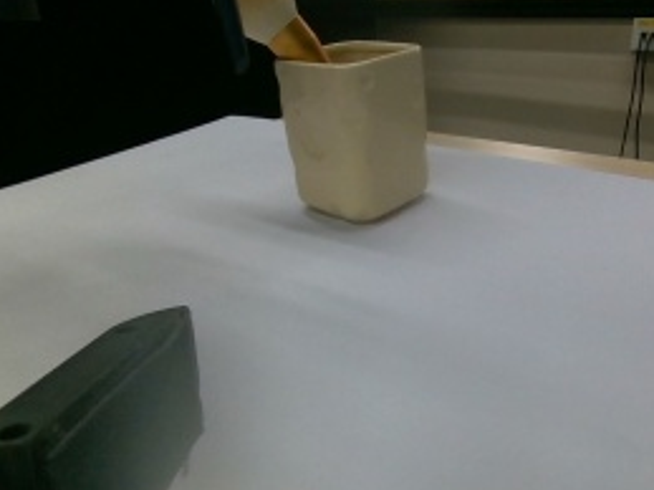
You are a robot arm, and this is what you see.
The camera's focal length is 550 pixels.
Not the length, the width: how wide is the cup at x=354, y=97?
A: 46.1 cm
B: 21.2 cm
C: 9.7 cm
D: 4.5 cm
-> C
